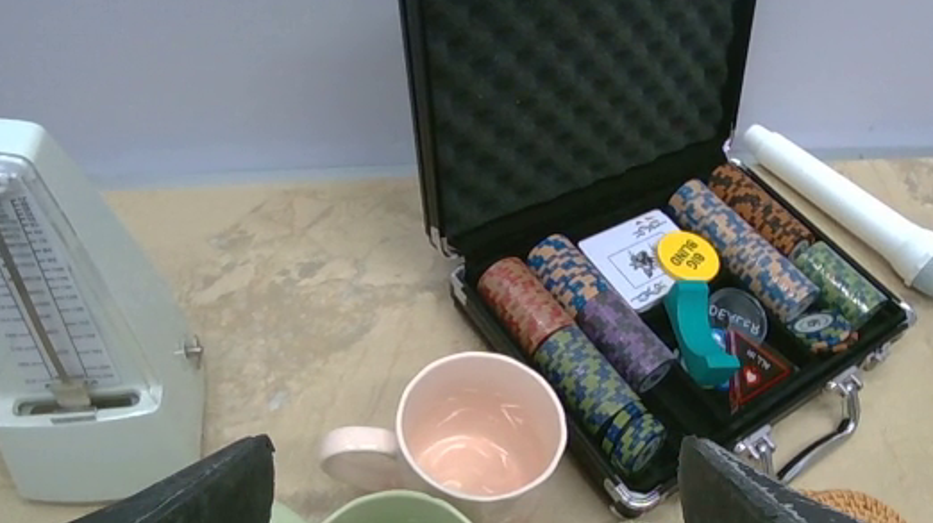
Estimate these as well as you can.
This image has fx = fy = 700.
Operator: If the white metronome should be pushed toward the pink cup, do the fingers go on its right or left side in the camera image?
Robot: Left
Operator: From the camera's view, to catch the pink cup before it topples sideways into the white metronome, put the support on its left or right side?
Robot: Left
